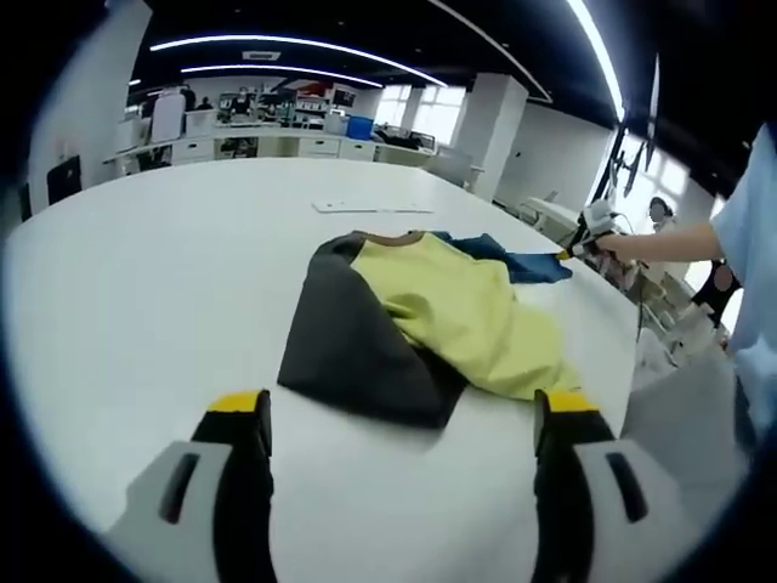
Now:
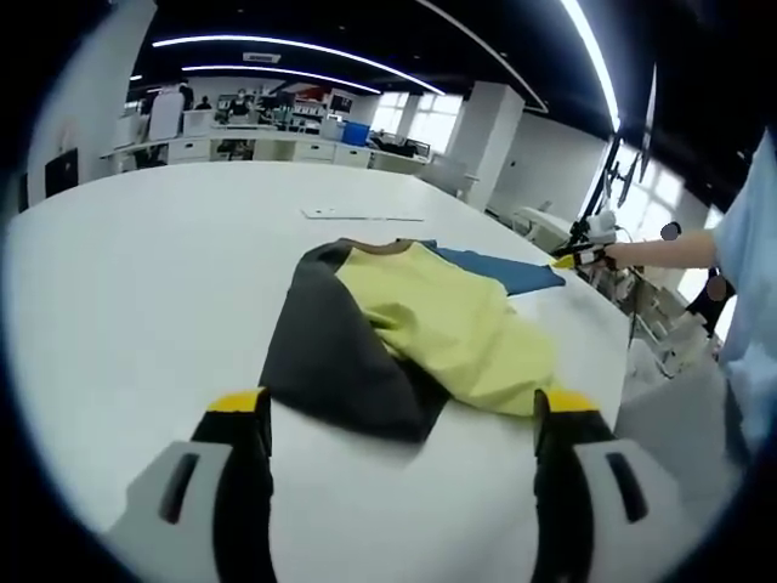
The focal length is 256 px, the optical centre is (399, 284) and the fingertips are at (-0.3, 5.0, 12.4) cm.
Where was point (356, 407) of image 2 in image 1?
[375, 395]
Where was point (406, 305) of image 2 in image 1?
[421, 295]
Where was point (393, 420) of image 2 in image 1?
[412, 408]
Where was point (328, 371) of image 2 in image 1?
[347, 360]
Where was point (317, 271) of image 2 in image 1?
[332, 263]
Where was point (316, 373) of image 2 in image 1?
[335, 363]
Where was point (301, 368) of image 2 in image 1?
[320, 359]
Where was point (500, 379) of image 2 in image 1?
[516, 365]
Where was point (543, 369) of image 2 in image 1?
[555, 356]
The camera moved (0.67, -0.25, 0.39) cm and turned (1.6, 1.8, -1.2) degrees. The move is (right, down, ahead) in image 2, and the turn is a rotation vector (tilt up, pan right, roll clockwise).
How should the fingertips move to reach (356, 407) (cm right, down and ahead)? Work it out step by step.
Match in image 1: (375, 395)
Lens distortion: small
With the camera's turn undone = (375, 395) rotated by (-1.6, -1.8, 1.2) degrees = (364, 403)
Disparity in x = 364 - 356 = 8 px, too small to triangulate
Depth by eye ~ 15.9 cm
Right of the camera ~ -3.0 cm
Down from the camera ~ 8.4 cm
Offset = (right, down, depth) - fingertips = (-3.0, 8.4, 15.9) - (-0.3, 5.0, 12.4) = (-2.7, 3.4, 3.5) cm
Between the fingers? no
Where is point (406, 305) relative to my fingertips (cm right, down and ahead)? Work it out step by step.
Match in image 1: (421, 295)
Lens distortion: small
With the camera's turn undone = (421, 295) rotated by (-1.6, -1.8, 1.2) degrees = (413, 303)
Disparity in x = 413 - 406 = 7 px, too small to triangulate
Depth by eye ~ 23.9 cm
Right of the camera = (x - centre x) * depth / focal length = (406 - 399) * 23.9 / 256 = 0.7 cm
Down from the camera = (y - centre y) * depth / focal length = (305 - 284) * 23.9 / 256 = 2.0 cm
Offset = (right, down, depth) - fingertips = (0.7, 2.0, 23.9) - (-0.3, 5.0, 12.4) = (1.0, -3.0, 11.5) cm
Between the fingers? no
